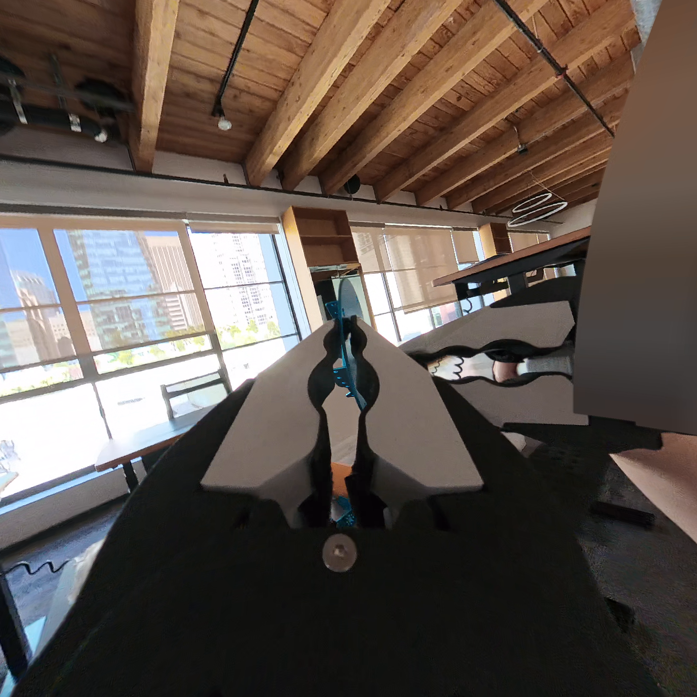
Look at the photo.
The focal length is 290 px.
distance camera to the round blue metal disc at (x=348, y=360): 13.5 centimetres
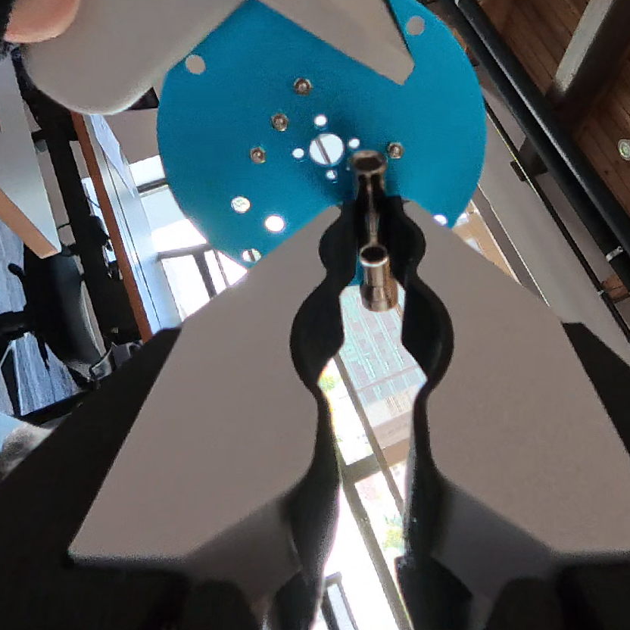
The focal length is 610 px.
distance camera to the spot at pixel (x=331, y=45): 12.1 centimetres
